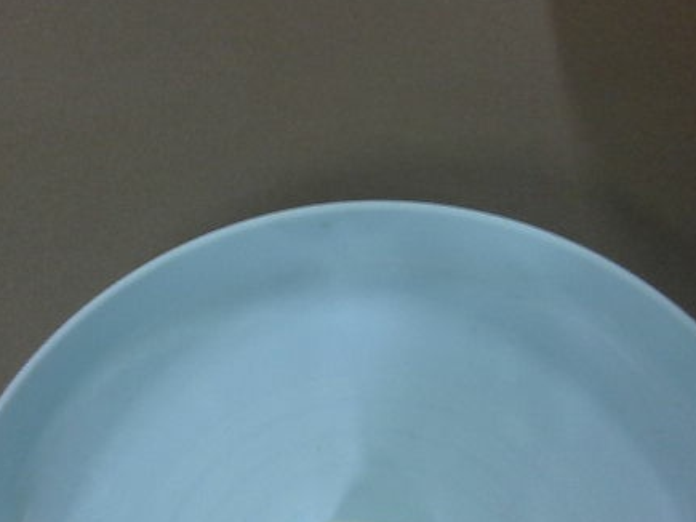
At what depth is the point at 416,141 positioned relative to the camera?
0.554ft

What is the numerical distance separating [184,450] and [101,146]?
0.07 m

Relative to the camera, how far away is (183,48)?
16.9 cm

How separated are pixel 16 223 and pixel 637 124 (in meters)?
0.14

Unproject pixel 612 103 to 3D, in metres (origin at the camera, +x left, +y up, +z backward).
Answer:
(-0.059, 0.035, -0.170)

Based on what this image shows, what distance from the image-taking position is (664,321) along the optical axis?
14.7 cm

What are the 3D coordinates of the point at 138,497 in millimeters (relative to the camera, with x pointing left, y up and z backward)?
(46, -52, -161)

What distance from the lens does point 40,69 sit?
0.554 ft

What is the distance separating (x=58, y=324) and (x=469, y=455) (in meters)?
0.10

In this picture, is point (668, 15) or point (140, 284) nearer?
point (140, 284)

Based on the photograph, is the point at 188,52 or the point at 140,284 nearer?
the point at 140,284

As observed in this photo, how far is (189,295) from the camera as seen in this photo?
0.15 m

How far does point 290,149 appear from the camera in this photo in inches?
6.64

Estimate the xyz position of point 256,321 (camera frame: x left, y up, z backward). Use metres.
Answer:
(0.020, -0.013, -0.163)

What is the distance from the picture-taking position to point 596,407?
161 millimetres

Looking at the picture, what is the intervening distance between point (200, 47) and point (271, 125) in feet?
0.08

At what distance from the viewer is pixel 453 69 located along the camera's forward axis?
0.557 ft

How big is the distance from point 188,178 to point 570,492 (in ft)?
0.36

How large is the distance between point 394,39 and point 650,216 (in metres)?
0.07

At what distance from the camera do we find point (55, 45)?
0.17m

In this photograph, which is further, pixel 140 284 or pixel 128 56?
pixel 128 56
